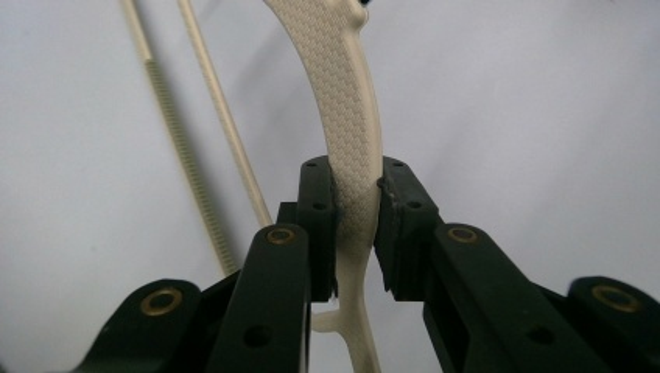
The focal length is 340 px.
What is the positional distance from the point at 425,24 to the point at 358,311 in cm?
15.6

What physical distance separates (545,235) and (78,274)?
9.68 inches

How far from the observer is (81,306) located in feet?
0.587

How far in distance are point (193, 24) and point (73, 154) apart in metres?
0.100

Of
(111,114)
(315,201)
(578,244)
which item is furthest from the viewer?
(111,114)

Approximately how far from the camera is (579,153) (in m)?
0.172

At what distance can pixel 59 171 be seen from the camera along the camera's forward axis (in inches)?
7.36

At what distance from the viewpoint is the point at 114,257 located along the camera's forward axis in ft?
0.592

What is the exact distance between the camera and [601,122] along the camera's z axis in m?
0.173

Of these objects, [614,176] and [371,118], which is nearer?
[371,118]

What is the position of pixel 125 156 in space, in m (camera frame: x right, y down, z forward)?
(-0.113, -0.017, 0.186)

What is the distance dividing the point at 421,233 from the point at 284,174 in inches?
4.43

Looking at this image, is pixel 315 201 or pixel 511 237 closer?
pixel 315 201

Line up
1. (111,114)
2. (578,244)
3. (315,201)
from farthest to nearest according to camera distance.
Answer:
(111,114), (578,244), (315,201)

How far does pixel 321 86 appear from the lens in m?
0.095

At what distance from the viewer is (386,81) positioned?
0.595ft

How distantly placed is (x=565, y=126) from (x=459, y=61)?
0.210 feet

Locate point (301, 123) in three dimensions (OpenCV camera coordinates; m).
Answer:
(-0.016, -0.034, 0.182)

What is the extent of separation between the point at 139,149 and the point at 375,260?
0.142m

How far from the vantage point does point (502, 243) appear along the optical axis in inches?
6.69

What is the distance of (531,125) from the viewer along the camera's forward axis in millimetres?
175

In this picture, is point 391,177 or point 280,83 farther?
point 280,83

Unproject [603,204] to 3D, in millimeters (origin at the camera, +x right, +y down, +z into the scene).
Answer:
(138, 9, 169)
